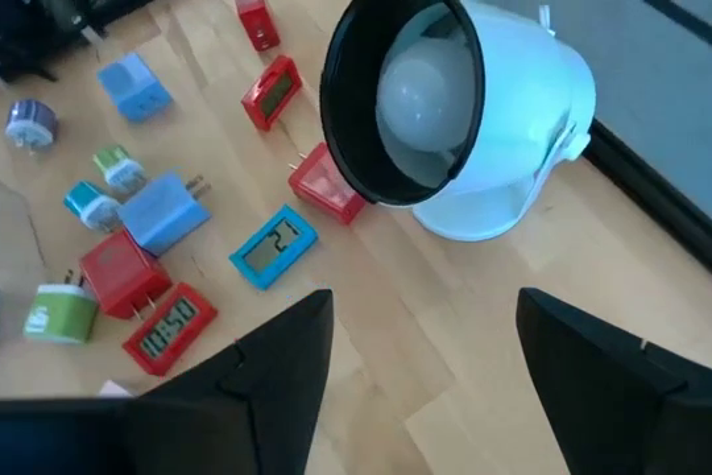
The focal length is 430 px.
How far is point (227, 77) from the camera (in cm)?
43.5
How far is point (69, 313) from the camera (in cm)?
31.7
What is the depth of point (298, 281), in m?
0.34
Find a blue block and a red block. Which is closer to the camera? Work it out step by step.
Blue block: at (135, 90), depth ≈ 40.2 cm
Red block: at (125, 276), depth ≈ 32.6 cm
Depths: 32.6 < 40.2
Answer: red block
